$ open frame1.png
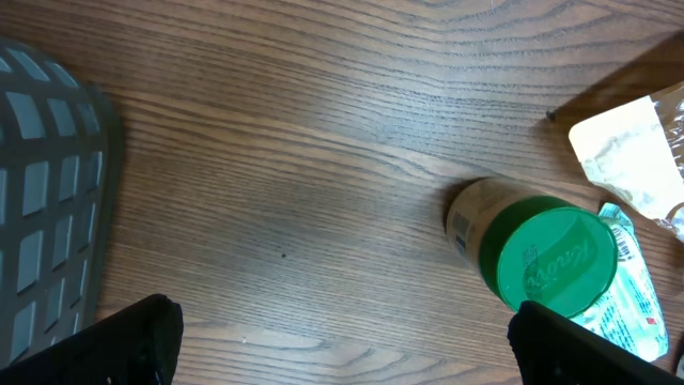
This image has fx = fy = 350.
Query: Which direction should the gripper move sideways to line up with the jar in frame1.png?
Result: Right.
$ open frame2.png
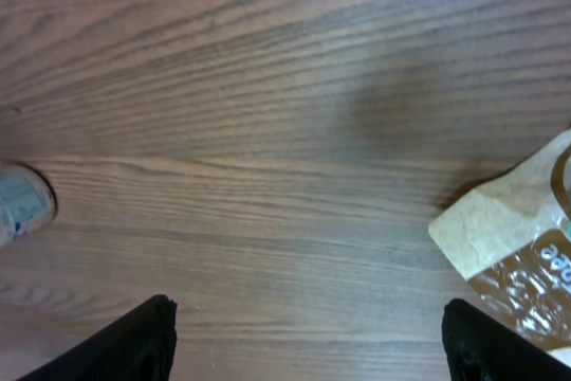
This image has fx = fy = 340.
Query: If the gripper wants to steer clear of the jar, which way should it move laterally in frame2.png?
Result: Right.
